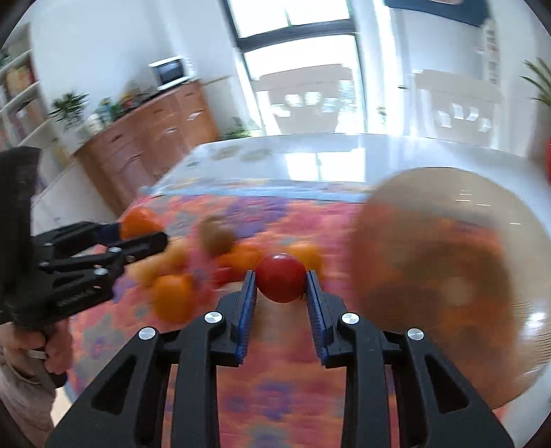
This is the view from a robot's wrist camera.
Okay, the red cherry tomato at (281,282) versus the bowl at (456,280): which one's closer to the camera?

The red cherry tomato

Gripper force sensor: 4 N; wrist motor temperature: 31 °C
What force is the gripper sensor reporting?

4 N

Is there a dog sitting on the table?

No, there is no dog on the table.

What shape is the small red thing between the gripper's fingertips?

It is round, like a little ball.

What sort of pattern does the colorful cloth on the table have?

A blurry, multicolored blotchy pattern

